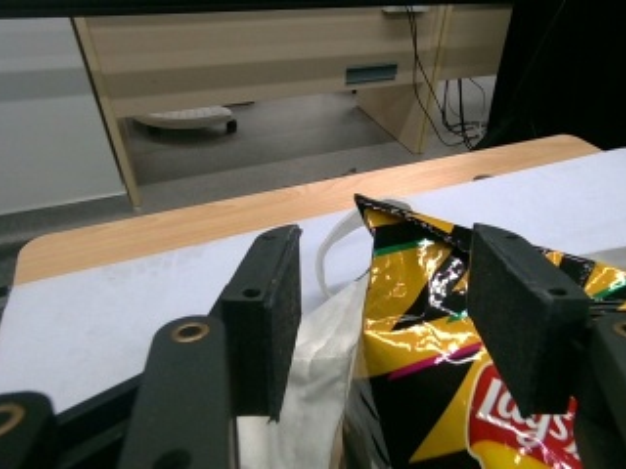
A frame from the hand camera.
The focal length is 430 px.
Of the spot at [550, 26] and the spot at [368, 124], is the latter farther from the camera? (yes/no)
yes
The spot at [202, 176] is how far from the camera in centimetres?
Its depth is about 167 centimetres.
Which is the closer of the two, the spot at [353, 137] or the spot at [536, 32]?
The spot at [536, 32] is closer to the camera.
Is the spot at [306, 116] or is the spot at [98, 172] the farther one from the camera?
That would be the spot at [306, 116].
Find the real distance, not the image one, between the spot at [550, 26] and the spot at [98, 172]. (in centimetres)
Best guess: 148 centimetres.
